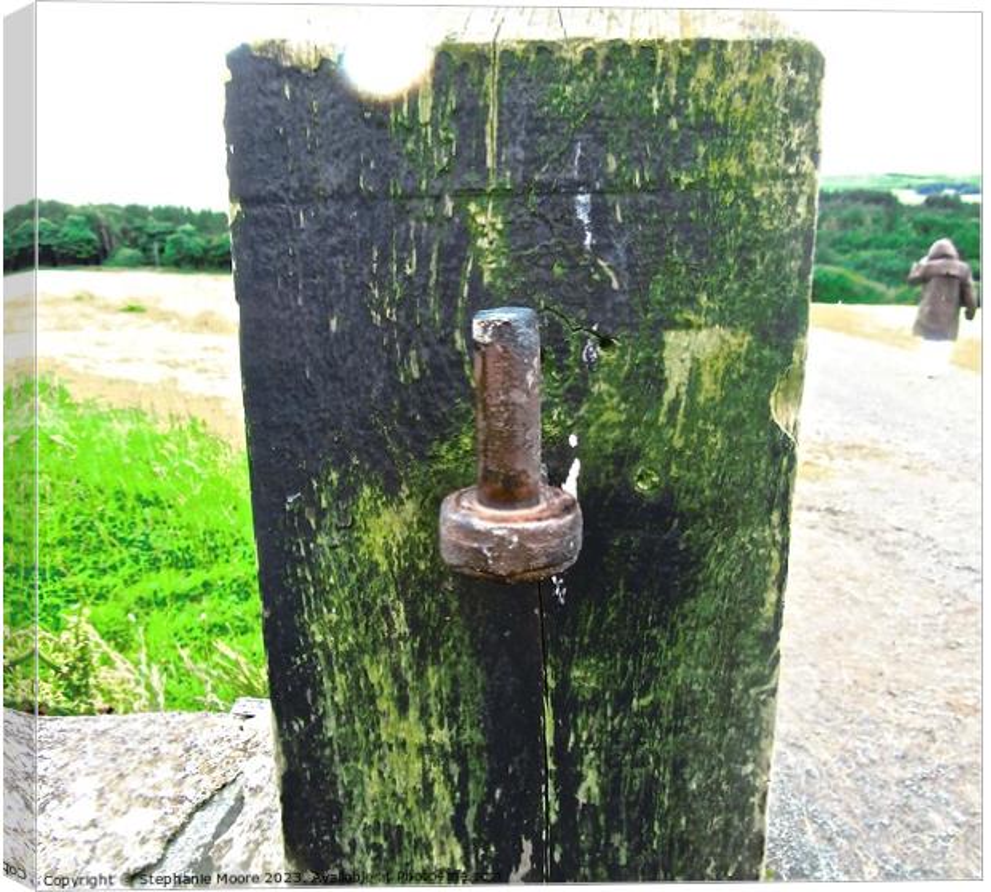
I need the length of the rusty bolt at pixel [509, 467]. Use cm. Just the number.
8
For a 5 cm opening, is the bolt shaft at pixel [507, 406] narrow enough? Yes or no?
yes
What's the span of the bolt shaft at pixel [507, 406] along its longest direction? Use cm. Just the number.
6
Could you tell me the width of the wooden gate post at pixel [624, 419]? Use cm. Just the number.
17
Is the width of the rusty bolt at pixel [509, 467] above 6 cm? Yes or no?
no
